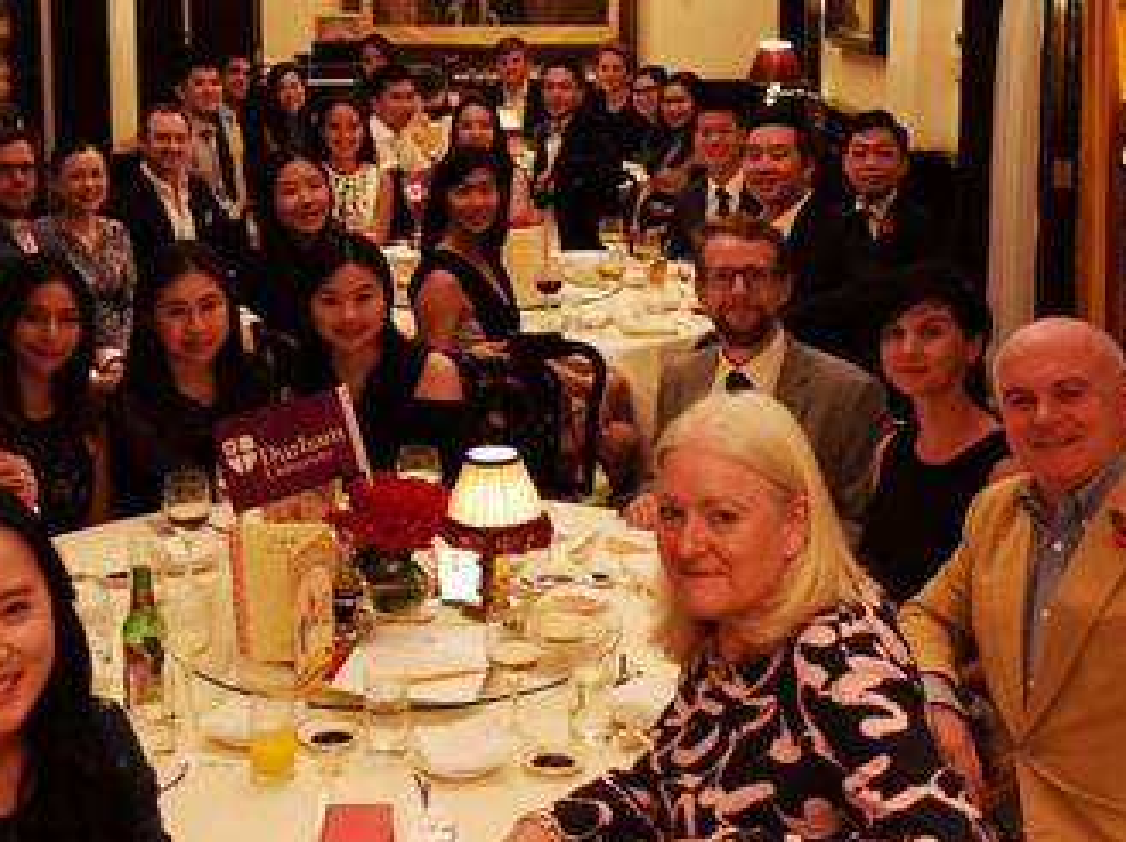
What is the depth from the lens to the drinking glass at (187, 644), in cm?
390.4
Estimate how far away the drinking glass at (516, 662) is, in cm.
388.7
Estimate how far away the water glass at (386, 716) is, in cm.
342.4
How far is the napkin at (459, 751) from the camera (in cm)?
341.8
